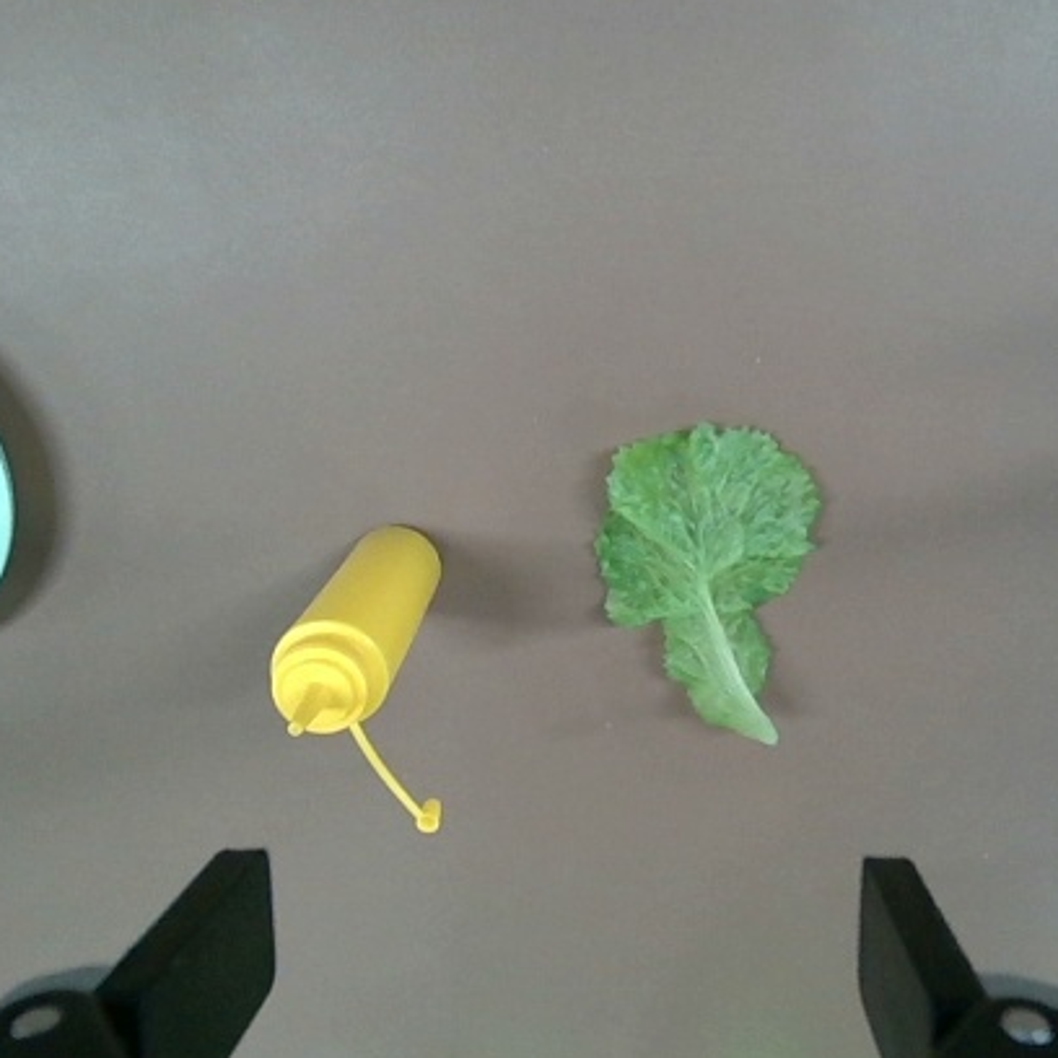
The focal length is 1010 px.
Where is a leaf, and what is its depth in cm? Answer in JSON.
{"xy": [714, 509], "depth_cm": 51.2}
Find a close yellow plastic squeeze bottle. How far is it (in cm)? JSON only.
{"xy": [338, 654], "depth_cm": 38.0}
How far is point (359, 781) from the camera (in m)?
0.574
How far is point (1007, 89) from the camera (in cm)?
47.1
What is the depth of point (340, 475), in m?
0.520
